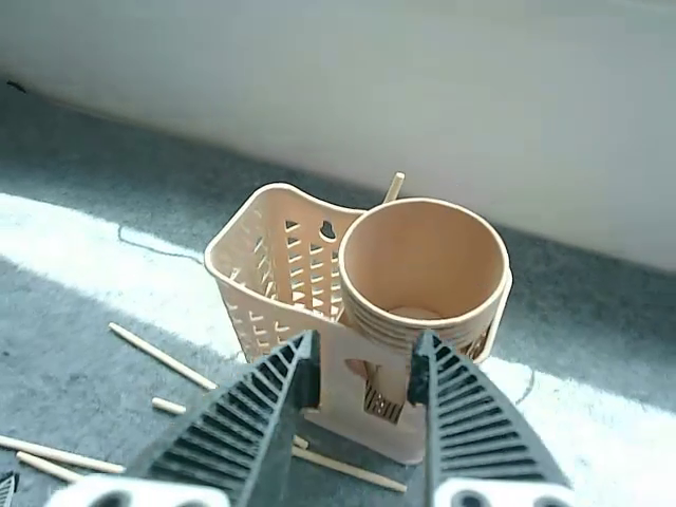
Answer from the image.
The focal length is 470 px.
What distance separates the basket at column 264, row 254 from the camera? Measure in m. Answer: 0.301 m.
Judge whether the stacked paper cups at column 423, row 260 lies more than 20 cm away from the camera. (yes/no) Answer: Yes.
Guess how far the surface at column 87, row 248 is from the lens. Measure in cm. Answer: 44.3 cm.
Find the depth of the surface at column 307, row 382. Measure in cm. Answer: 11.9 cm.
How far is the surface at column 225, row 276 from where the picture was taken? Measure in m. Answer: 0.259 m.
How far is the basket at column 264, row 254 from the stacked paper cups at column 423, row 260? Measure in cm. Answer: 10.2 cm.
